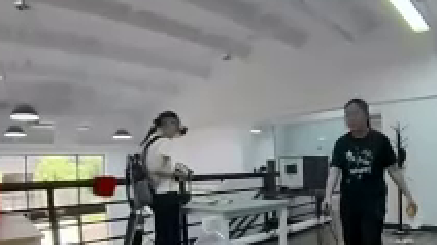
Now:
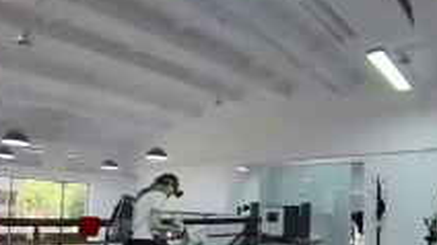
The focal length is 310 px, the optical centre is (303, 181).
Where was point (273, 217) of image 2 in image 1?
[291, 169]
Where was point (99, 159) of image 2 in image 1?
[111, 129]
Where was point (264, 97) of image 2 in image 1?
[274, 51]
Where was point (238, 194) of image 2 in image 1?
[253, 155]
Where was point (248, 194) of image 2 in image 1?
[263, 154]
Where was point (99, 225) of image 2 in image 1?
[115, 184]
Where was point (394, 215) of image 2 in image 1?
[415, 164]
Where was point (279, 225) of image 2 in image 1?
[298, 177]
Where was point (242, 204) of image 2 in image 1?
[258, 165]
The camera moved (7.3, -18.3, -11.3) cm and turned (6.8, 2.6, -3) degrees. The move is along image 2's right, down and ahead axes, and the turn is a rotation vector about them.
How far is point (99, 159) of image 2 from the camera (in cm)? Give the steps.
Same point in image 1: (111, 129)
Lens distortion: too large to triangulate
Estimated depth ≈ 569.0 cm
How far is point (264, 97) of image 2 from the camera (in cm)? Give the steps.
Same point in image 1: (274, 51)
Lens distortion: too large to triangulate
Estimated depth ≈ 638.6 cm
